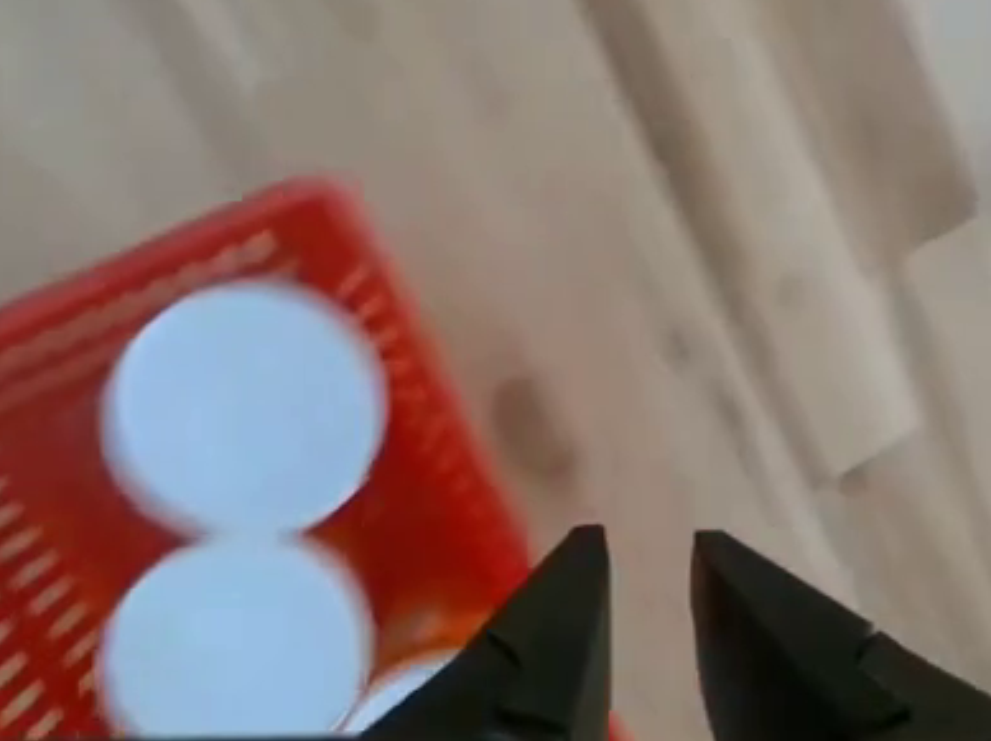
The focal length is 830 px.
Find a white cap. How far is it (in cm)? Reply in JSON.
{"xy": [248, 388], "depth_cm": 14.4}
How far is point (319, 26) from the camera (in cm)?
20.1
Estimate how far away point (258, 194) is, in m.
0.20
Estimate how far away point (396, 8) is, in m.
0.20
